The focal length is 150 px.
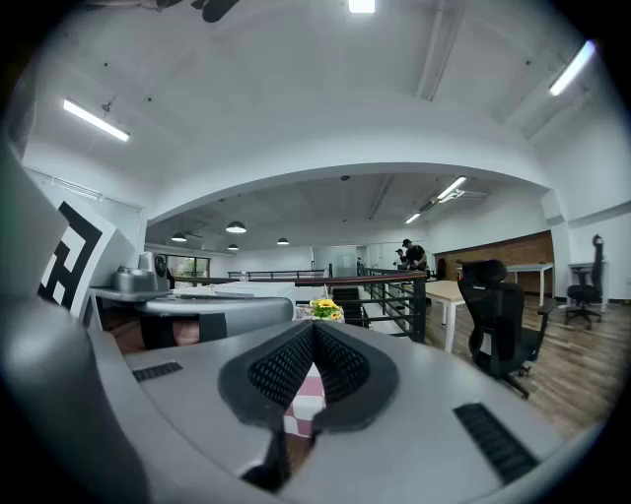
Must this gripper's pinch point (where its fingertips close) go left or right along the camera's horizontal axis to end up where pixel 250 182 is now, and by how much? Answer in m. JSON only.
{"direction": "left", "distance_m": 0.792}

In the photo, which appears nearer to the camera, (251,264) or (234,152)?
(234,152)

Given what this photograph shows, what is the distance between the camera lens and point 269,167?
158.8 cm

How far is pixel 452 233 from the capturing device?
3.473m

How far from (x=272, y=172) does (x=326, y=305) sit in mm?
1548

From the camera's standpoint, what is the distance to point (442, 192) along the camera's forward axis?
2.781 metres

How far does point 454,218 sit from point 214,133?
19.202 feet

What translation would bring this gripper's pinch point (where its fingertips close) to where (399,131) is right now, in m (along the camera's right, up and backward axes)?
(0.957, 1.419, -1.194)

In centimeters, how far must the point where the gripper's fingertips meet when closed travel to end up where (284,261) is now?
527.0

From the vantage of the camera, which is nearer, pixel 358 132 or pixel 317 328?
pixel 317 328

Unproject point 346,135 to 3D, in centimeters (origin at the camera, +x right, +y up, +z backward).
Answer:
(33.9, 130.4, -141.9)

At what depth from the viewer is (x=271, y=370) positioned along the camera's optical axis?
0.207 feet

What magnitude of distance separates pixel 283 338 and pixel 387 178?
145.45 inches

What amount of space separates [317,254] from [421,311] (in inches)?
182.56

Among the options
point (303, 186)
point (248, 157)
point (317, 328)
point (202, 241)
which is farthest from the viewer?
point (202, 241)

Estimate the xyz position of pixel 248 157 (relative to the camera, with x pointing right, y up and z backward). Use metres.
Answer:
(-0.883, 1.234, -1.672)

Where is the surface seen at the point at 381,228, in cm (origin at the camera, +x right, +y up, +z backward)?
(221.4, 76.1, -485.7)

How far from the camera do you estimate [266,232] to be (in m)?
5.174

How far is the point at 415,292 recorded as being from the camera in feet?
4.136

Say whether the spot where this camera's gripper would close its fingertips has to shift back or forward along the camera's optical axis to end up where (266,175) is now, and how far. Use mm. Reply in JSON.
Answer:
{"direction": "forward", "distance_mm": 1482}

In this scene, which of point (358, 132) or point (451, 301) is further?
point (358, 132)

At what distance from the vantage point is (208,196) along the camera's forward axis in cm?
183.6

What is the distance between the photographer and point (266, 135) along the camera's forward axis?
1.604 meters

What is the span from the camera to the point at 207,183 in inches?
71.73

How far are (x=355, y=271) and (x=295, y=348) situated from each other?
5787 mm

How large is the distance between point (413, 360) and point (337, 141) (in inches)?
74.41

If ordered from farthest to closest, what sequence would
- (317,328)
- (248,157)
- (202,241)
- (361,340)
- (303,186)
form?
(202,241) > (303,186) > (248,157) > (317,328) > (361,340)
